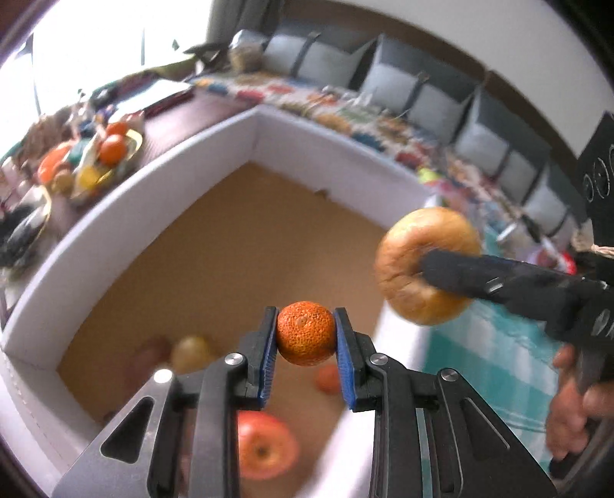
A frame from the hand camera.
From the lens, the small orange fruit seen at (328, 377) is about 204 mm away.
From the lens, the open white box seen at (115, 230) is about 184 mm away.
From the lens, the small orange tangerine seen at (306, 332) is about 102 mm away.
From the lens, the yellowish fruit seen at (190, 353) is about 163 mm away.
